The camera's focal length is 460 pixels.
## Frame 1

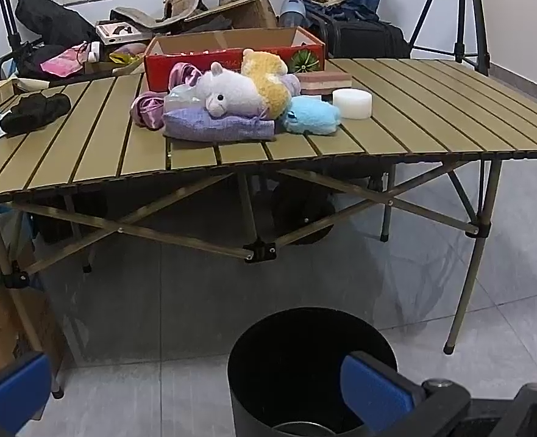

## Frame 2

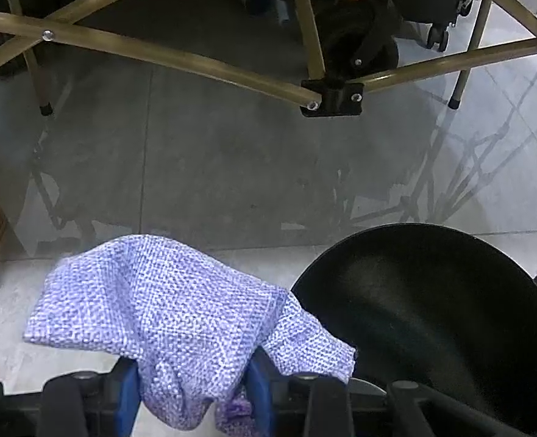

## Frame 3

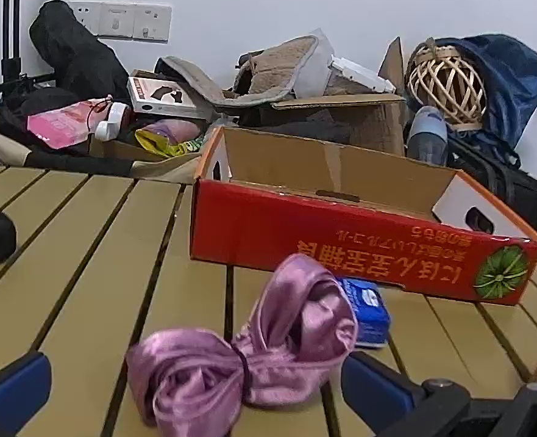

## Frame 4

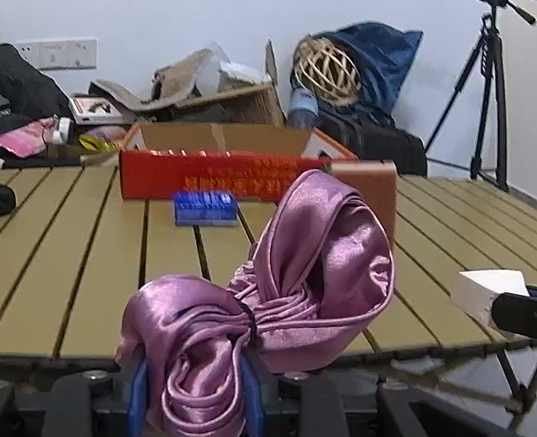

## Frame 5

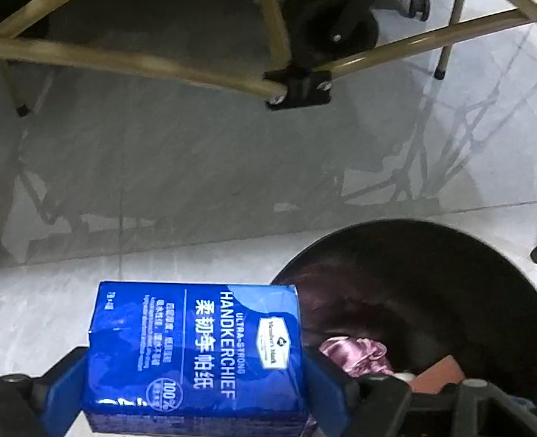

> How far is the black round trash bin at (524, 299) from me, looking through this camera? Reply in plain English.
It's 11.2 in away.
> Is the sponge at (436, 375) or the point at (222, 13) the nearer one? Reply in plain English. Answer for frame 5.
the sponge at (436, 375)
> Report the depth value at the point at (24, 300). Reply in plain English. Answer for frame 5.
About 21.7 in from the camera.
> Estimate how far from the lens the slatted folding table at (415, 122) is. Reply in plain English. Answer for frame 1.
Maybe 26.1 in.
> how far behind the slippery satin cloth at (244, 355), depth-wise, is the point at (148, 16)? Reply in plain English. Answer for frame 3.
Something like 30.5 in.
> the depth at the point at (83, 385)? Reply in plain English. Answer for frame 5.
4.9 in or so.
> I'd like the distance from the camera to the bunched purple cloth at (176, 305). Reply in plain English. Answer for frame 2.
It's roughly 5.3 in from the lens.
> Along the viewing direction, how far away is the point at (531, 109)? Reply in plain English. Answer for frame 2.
Close to 37.3 in.
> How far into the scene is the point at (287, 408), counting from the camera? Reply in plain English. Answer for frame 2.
I'd estimate 3.8 in.
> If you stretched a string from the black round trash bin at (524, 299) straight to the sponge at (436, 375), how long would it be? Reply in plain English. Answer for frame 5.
Estimated: 4.9 in.
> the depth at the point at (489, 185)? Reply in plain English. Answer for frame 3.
Roughly 23.9 in from the viewpoint.
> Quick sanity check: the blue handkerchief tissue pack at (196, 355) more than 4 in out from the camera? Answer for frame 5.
Yes
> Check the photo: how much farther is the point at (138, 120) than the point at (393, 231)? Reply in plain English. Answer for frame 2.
19.0 in behind.
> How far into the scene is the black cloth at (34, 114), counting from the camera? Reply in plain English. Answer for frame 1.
About 26.5 in.
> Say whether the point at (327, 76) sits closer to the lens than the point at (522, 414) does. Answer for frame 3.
No
